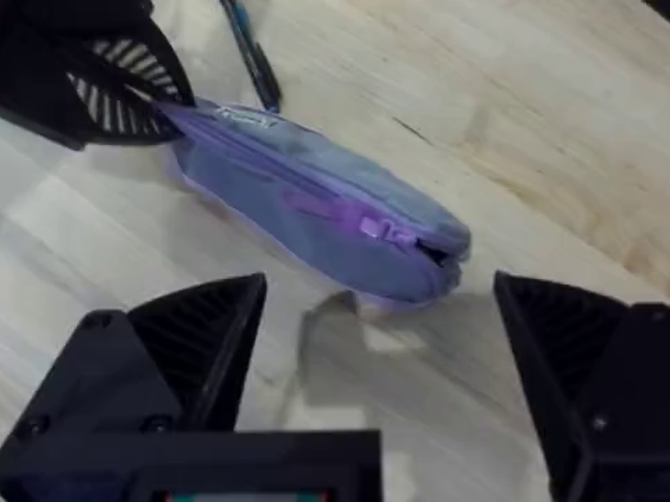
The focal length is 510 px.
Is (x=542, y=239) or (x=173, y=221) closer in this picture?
(x=542, y=239)

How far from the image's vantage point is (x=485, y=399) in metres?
0.355

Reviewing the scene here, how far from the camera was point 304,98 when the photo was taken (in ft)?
1.283

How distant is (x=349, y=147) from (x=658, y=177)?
0.226 meters

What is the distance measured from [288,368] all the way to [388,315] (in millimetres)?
82

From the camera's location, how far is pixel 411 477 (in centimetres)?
35.6

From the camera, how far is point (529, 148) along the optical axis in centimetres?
36.6

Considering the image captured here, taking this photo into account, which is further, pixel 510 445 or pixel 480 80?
pixel 480 80

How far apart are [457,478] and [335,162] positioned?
9.17 inches

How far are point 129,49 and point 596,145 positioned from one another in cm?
31.3

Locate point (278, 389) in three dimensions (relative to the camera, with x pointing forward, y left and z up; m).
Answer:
(0.373, 0.040, -0.100)

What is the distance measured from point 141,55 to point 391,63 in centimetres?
18.3

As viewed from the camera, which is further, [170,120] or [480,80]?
[480,80]

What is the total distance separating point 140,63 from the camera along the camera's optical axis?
11.24 inches

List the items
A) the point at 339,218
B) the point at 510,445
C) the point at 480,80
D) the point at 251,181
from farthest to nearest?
the point at 480,80 > the point at 510,445 > the point at 251,181 > the point at 339,218

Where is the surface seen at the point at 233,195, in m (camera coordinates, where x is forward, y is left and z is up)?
(0.334, 0.065, 0.036)

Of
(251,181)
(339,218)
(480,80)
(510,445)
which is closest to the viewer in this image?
(339,218)

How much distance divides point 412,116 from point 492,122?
0.195 feet

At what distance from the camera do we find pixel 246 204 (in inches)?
13.04

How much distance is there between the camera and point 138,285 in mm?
394

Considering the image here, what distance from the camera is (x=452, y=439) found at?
1.164 feet

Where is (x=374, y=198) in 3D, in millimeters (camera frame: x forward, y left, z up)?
(282, -22, 29)

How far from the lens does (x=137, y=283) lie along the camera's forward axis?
1.293ft
